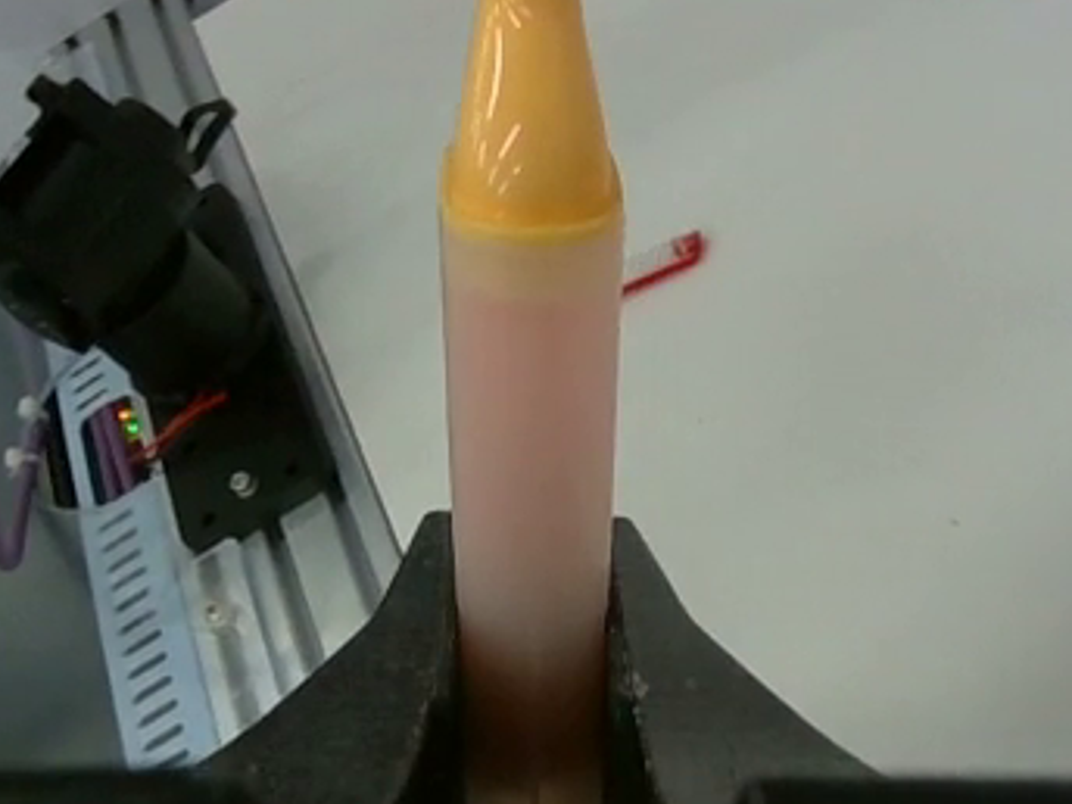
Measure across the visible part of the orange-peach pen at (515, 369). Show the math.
True size ≈ 1.3 cm
Edges: (447, 369), (615, 369)
Apparent size = 615 - 447 = 168 px
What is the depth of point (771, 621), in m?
0.402
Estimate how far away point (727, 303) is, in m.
0.473
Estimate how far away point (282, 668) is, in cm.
46.2
